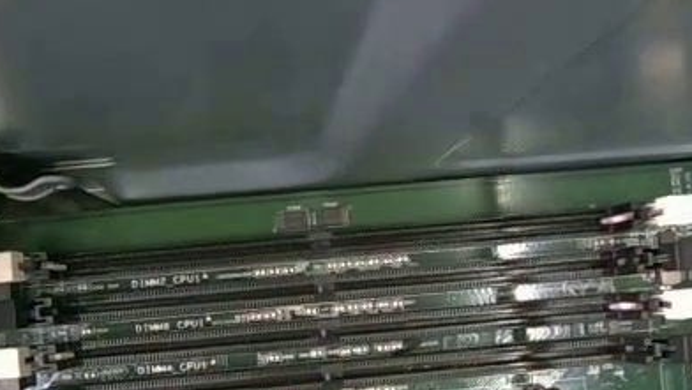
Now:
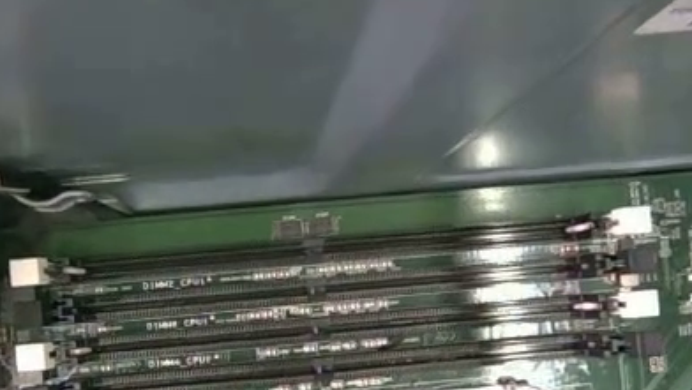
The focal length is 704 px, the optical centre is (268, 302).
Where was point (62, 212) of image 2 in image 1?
[39, 201]
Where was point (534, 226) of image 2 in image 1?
[566, 217]
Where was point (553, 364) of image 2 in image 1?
[586, 370]
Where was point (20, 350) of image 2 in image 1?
out of view
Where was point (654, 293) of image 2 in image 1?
out of view
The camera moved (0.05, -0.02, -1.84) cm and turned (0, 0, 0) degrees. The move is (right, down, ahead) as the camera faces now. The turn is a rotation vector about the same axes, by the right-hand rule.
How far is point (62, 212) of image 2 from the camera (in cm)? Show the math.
Match in image 1: (39, 201)
Lens distortion: small
Without the rotation = (39, 201) rotated by (0, 0, 0) degrees = (39, 201)
Parallax in x = 39 − 62 = -23 px
Pixels from centre = 39 − 268 = -229 px
Depth = (focal length × move right − pixels from centre × move ahead) / parallax = (704 × 0.05 − (-229) × (-1.84)) / (-23) = (35.2 − 421.36) / (-23) = -386.16 / (-23) = 16.8 cm
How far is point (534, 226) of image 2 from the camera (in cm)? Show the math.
Match in image 1: (566, 217)
Lens distortion: small
Without the rotation = (566, 217) rotated by (0, 0, 0) degrees = (566, 217)
Parallax in x = 566 − 534 = 32 px
Pixels from centre = 566 − 268 = 298 px
Depth = (focal length × move right − pixels from centre × move ahead) / parallax = (704 × 0.05 − 298 × (-1.84)) / 32 = (35.2 − (-548.32)) / 32 = 583.52 / 32 = 18.2 cm
